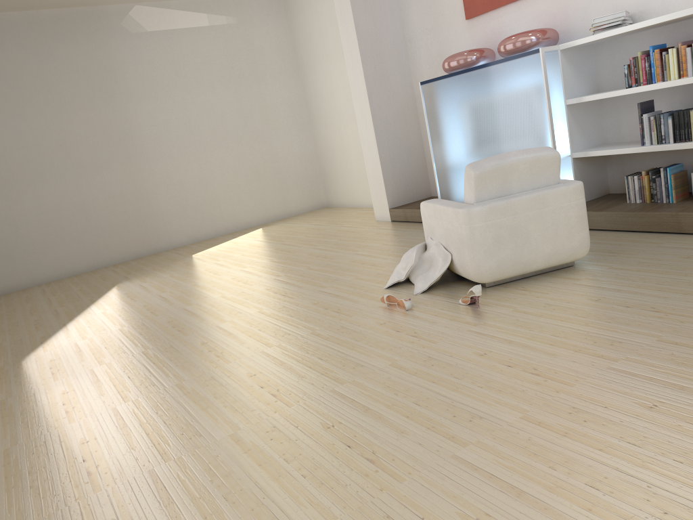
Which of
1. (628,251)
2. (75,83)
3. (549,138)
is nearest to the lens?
(628,251)

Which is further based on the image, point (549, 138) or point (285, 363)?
point (549, 138)

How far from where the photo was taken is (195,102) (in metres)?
9.22

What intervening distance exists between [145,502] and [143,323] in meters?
2.91

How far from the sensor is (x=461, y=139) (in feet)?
20.1

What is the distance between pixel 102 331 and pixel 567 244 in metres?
3.74

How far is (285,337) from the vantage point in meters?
3.90

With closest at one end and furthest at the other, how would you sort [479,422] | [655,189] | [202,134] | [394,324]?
[479,422] → [394,324] → [655,189] → [202,134]

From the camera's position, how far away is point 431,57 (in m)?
7.18

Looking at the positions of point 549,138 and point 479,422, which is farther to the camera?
point 549,138

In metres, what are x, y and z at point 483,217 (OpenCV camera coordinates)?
(0.88, -0.27, 3.87)

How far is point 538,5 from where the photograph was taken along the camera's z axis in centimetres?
572

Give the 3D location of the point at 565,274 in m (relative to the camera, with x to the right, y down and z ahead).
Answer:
(1.47, 0.10, 4.02)

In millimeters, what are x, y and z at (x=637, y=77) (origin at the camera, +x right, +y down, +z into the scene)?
(2276, -1425, 4688)

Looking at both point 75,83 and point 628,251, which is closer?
point 628,251

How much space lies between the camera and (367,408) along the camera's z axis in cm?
269

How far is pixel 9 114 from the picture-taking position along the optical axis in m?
7.99

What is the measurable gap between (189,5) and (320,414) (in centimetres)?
812

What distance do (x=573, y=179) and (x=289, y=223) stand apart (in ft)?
16.3

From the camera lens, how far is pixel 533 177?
4001 millimetres

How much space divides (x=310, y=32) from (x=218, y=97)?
5.75 ft

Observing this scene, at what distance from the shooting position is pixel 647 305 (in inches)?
127

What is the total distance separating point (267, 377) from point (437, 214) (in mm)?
1795
